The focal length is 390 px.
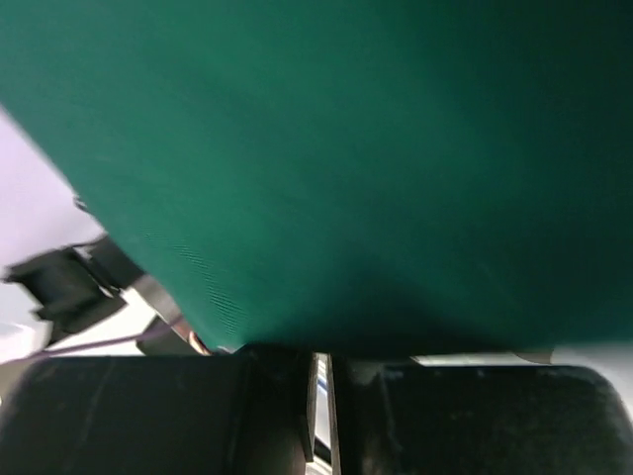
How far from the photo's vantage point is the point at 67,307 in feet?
1.201

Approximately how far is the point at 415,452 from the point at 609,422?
1.7 centimetres

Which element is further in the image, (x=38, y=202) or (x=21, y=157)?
(x=38, y=202)

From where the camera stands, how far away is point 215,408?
31 millimetres

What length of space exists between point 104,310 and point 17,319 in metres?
0.080

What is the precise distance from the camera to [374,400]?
0.113ft

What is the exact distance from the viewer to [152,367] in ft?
0.110

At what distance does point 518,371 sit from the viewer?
0.033m

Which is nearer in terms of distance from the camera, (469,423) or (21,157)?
(469,423)

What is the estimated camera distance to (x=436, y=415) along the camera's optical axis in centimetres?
3.1

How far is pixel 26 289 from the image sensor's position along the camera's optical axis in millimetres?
354

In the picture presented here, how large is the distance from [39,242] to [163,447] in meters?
0.795

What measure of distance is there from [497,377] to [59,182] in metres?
0.768

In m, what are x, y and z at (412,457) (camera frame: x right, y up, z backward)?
(0.007, -0.016, -0.029)

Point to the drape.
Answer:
[346,148]

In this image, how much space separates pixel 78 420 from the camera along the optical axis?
3.1 cm

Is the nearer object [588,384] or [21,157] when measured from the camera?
[588,384]

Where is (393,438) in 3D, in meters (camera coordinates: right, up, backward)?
(0.005, -0.015, -0.030)
